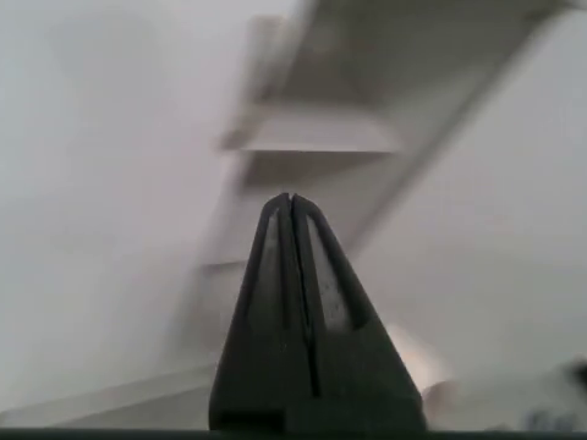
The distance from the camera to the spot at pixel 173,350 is 0.256 m.
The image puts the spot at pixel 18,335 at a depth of 0.173 m.
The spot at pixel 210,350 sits 0.287 m from the camera.
